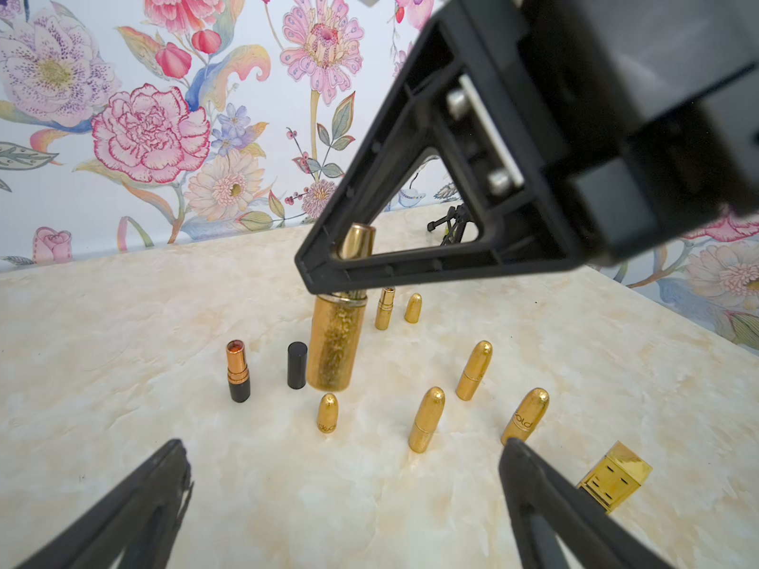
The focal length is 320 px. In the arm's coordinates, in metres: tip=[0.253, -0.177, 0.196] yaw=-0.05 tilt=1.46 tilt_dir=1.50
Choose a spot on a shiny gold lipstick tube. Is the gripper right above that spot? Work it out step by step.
Shiny gold lipstick tube: pixel (357, 241)
Going straight down, the gripper lands: below the image
Error right in the image ~ -0.001 m
Error up in the image ~ 0.044 m
Image right, in the arm's axes = (cos(yaw), sin(yaw)) = (cos(-0.05), sin(-0.05)) = (0.999, -0.050)
Image up, in the arm's axes = (-sin(yaw), cos(yaw)) = (0.050, 0.999)
Move = error right * image right + error up * image up = -0.001 * (0.999, -0.050) + 0.044 * (0.050, 0.999) = (0.001, 0.044) m
New position = tip + move = (0.253, -0.177) + (0.001, 0.044) = (0.254, -0.133) m
Length of the move = sqrt(0.001**2 + 0.044**2) = 0.044 m
Lined up (within 0.02 m)? 0.044 >= 0.02, so no
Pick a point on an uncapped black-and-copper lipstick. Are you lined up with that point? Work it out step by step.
Uncapped black-and-copper lipstick: pixel (238, 372)
Going straight down, the gripper lands: below the image
Error right in the image ~ -0.084 m
Error up in the image ~ 0.152 m
Image right, in the arm's axes = (cos(yaw), sin(yaw)) = (cos(-0.05), sin(-0.05)) = (0.999, -0.050)
Image up, in the arm's axes = (-sin(yaw), cos(yaw)) = (0.050, 0.999)
Move = error right * image right + error up * image up = -0.084 * (0.999, -0.050) + 0.152 * (0.050, 0.999) = (-0.076, 0.156) m
New position = tip + move = (0.253, -0.177) + (-0.076, 0.156) = (0.177, -0.021) m
Length of the move = sqrt((-0.076)**2 + 0.156**2) = 0.174 m
Lined up (within 0.02 m)? 0.174 >= 0.02, so no
